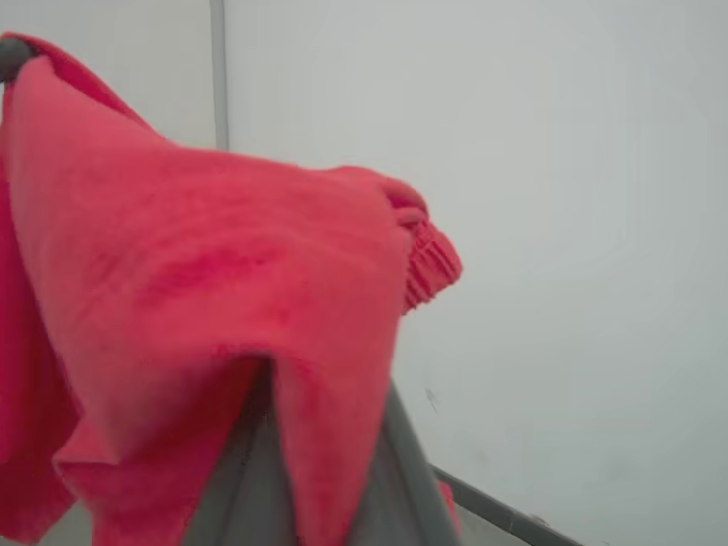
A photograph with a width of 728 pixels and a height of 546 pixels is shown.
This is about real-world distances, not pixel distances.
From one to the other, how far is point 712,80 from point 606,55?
10.5 centimetres

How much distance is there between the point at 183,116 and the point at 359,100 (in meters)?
0.324

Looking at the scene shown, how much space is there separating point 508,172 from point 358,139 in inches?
9.76

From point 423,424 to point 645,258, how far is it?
0.419 meters

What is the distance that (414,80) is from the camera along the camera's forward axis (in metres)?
0.690

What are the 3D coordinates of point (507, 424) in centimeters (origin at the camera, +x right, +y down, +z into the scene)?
(21.5, 22.8, 70.5)

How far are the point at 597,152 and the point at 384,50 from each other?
0.332m

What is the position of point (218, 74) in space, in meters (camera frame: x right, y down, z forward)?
(-0.275, -0.377, 0.858)

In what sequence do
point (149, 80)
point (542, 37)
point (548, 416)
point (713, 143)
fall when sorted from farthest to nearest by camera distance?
point (149, 80) > point (548, 416) > point (542, 37) > point (713, 143)

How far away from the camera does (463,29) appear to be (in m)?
0.637

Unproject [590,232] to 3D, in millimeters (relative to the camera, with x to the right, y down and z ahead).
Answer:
(271, -48, 595)

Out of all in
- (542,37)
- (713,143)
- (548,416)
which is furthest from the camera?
(548,416)

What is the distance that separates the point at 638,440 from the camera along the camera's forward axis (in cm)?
60.5

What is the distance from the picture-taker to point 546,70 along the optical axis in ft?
1.937

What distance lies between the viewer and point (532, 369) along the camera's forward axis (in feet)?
2.191

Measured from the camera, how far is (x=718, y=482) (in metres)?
0.562

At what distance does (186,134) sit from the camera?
821mm

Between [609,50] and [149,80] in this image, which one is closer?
[609,50]

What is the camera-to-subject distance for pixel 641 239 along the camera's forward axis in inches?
22.28

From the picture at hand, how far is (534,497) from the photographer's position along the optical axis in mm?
702

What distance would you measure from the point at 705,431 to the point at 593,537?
229 mm

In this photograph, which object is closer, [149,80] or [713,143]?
[713,143]

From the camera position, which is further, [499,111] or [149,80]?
[149,80]
